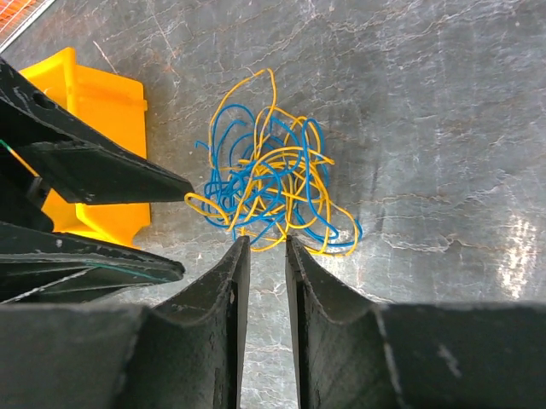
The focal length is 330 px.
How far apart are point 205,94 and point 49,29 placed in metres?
0.301

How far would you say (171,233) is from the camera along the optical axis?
0.329 m

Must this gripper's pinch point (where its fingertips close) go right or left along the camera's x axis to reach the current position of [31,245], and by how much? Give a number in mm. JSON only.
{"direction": "left", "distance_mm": 86}

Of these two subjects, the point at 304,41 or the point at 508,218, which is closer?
the point at 508,218

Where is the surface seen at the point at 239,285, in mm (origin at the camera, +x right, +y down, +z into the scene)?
(-10, 24, 101)

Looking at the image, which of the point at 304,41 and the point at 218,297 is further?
the point at 304,41

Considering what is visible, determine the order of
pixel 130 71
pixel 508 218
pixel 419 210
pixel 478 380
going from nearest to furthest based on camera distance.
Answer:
pixel 478 380, pixel 508 218, pixel 419 210, pixel 130 71

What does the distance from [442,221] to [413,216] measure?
0.055ft

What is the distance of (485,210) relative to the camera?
0.188 metres

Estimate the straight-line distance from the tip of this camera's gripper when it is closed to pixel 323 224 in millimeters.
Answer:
101

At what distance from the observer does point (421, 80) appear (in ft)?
0.663

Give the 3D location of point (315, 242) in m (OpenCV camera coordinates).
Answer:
(0.032, 0.028, 0.246)

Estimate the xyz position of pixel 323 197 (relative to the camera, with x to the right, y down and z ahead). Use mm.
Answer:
(36, -5, 232)

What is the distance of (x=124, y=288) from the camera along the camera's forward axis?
0.517 feet

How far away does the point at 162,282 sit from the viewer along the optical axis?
15.6 cm

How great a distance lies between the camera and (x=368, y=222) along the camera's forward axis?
0.737 ft

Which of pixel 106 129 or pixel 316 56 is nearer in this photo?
pixel 316 56

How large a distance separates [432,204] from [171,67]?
0.260m

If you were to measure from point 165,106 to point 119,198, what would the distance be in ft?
0.549

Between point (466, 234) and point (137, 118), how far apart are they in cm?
30.1

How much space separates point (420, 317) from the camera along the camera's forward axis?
0.110 feet

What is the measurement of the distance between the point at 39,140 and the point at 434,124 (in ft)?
0.692

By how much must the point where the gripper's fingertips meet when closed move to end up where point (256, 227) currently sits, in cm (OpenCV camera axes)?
(-1.0, 0.0, 12.4)

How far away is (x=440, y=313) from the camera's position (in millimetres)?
34

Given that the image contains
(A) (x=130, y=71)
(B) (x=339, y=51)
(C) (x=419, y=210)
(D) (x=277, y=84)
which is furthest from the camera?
(A) (x=130, y=71)

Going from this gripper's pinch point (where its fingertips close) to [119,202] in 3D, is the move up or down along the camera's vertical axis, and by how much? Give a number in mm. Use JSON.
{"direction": "up", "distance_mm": 20}

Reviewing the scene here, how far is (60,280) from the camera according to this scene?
0.143 meters
